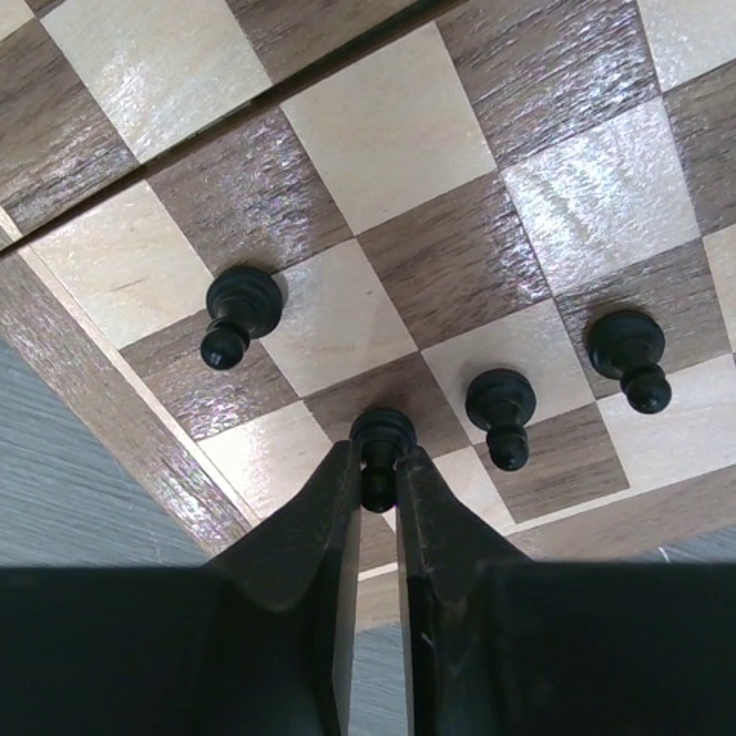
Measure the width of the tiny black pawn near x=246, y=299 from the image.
0.014 metres
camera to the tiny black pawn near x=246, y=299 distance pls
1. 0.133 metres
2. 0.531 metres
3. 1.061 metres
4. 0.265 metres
1. 0.133 metres
